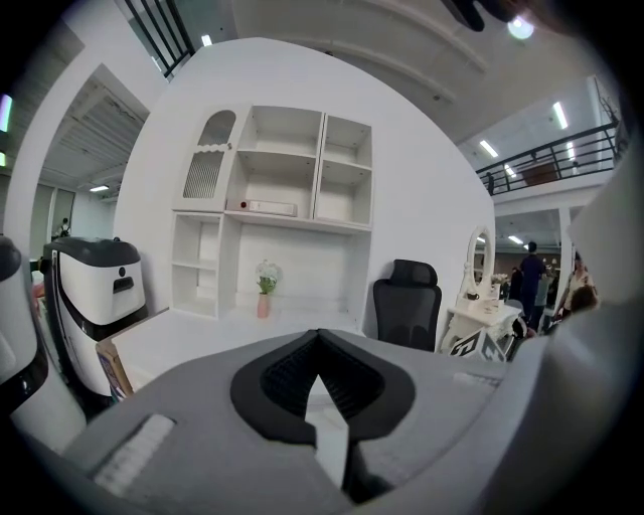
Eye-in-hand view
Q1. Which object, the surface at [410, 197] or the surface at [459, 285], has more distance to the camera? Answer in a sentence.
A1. In terms of distance to the camera, between the surface at [410, 197] and the surface at [459, 285] the larger belongs to the surface at [459, 285].

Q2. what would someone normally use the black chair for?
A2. it's for sitting on, usually while working at a desk.

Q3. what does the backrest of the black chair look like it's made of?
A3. mesh fabric with a plastic frame

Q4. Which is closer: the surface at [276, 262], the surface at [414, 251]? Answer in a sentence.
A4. Between the surface at [276, 262] and the surface at [414, 251], the one more in the foreground is the surface at [276, 262].

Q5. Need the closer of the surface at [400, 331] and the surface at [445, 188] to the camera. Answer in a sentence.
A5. Between the surface at [445, 188] and the surface at [400, 331], the nearer to the camera turns out to be the surface at [400, 331].

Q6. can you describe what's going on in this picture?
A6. it's a wide fisheye view of a bright indoor space, with a gripper in the foreground facing a white desk and shelf unit against a white wall. there's a small vase of flowers on the desk, a black office chair beside it and a white vanity with a mirror further right. a few people are in the background on the right, under a balcony with a dark railing.

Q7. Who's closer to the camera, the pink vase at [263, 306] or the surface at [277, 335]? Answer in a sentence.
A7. In the depth comparison of the pink vase at [263, 306] and the surface at [277, 335], the closer one is the surface at [277, 335].

